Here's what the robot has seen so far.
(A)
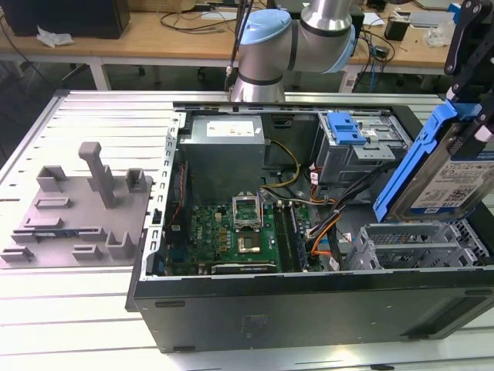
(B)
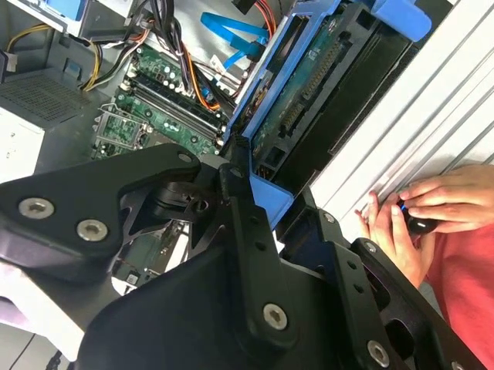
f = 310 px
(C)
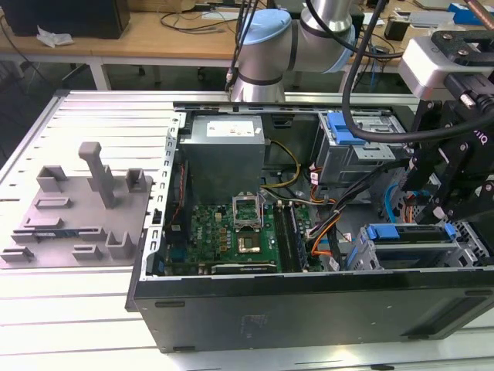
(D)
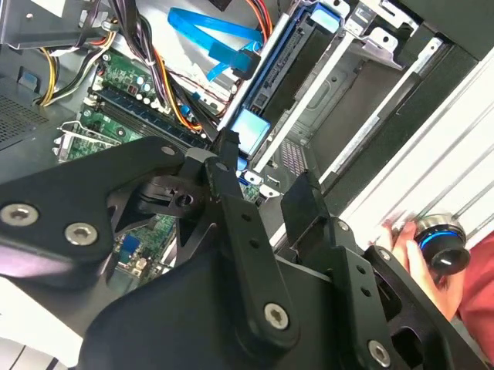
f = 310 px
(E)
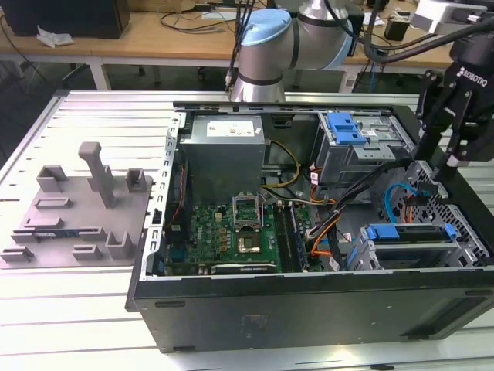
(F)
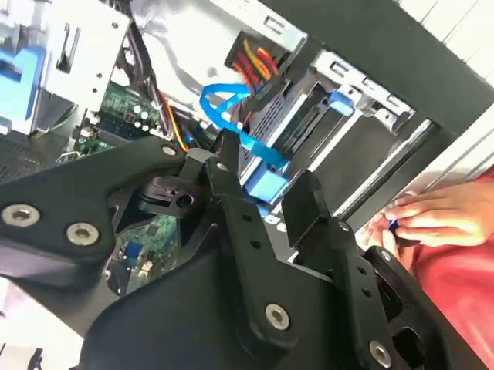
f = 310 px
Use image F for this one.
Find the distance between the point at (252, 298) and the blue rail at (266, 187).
17.8 centimetres.
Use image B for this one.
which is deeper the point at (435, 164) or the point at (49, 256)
The point at (435, 164).
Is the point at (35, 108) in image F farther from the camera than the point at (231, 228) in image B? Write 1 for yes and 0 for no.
1
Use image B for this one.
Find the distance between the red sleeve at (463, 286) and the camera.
55.7 centimetres.
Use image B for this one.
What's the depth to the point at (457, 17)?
37.6 centimetres.
